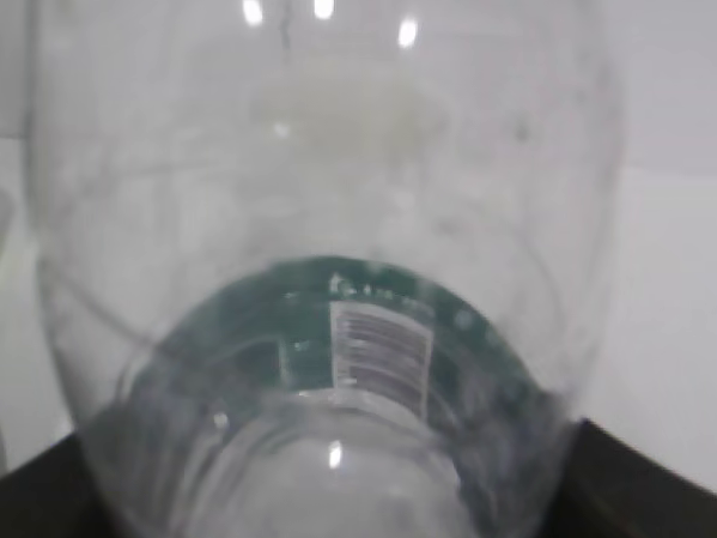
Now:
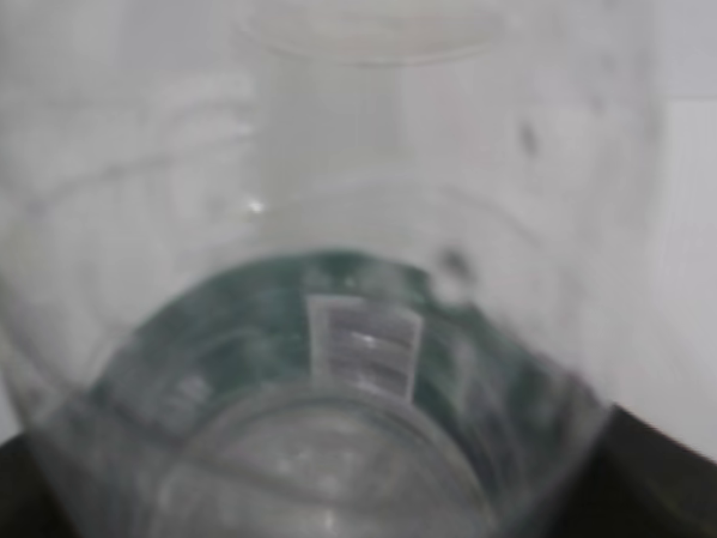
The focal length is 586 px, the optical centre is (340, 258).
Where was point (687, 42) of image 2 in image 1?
[623, 122]
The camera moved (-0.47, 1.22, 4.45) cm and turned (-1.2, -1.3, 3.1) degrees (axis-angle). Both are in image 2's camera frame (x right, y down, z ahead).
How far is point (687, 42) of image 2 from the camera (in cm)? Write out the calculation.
In image 1: (623, 122)
Lens distortion: small
Without the rotation = (623, 122) rotated by (1.2, 1.3, -3.1) degrees = (633, 92)
Disparity in x = 633 − 687 = -54 px
Pixels from centre = 633 − 340 = 293 px
Depth = (focal length × move right − pixels from centre × move ahead) ÷ disparity = (586 × (-0.47) − 293 × 4.45) ÷ (-54) = (-275.42 − 1303.85) ÷ (-54) = -1579.27 ÷ (-54) = 29.2 cm
